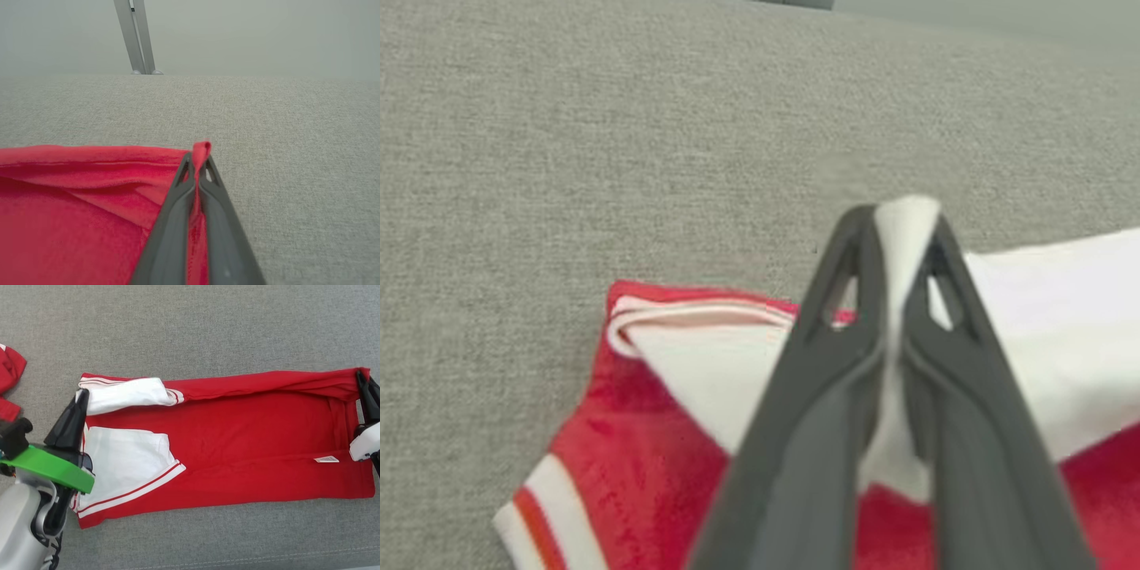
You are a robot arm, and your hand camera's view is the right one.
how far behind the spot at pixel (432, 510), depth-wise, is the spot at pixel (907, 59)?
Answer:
17.1 cm
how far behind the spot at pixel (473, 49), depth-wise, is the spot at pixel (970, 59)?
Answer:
8.6 cm
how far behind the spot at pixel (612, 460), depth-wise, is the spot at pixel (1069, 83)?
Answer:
19.4 cm
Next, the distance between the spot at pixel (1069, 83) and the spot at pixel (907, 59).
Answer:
9.1 cm
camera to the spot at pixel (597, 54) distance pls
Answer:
28.0 cm
